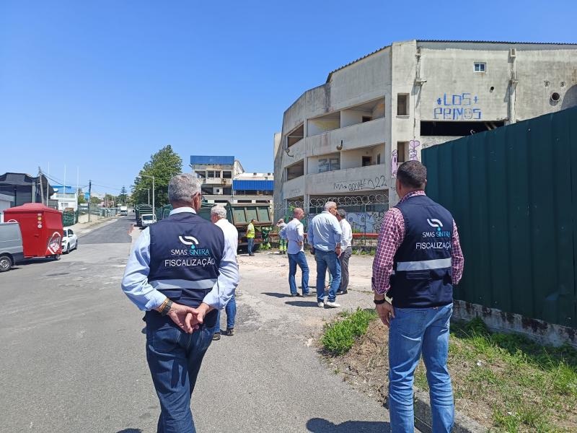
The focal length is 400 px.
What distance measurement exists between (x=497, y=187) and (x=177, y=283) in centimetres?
431

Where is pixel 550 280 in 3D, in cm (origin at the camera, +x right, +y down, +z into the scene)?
(289, 70, 441)

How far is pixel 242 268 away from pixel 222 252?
1163cm

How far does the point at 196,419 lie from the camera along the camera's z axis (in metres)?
3.48

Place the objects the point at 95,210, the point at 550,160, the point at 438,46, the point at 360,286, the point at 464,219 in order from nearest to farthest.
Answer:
the point at 550,160, the point at 464,219, the point at 360,286, the point at 438,46, the point at 95,210

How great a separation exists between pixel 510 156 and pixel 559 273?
1.49 meters

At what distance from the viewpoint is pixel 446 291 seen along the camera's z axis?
2805 millimetres

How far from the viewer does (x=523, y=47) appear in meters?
27.1

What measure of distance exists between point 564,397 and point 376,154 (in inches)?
1153

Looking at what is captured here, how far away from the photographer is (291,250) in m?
8.45

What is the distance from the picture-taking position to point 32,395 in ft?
13.1

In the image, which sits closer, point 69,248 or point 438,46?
point 69,248

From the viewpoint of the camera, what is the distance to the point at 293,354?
5168 mm

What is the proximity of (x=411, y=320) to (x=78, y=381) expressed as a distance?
3.68 meters

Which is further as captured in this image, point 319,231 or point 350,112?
point 350,112

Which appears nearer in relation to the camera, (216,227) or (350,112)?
(216,227)

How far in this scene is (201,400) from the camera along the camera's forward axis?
3.86 metres

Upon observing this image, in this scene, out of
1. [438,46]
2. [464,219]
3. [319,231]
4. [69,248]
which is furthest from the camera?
[438,46]

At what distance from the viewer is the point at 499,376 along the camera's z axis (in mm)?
3793

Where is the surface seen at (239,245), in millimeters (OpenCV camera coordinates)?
(-2370, 1367, 19156)

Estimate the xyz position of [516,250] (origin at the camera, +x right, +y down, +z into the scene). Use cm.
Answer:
(274, 41, 481)

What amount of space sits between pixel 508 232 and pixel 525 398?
2164 millimetres

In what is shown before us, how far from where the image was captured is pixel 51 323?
7.03 metres
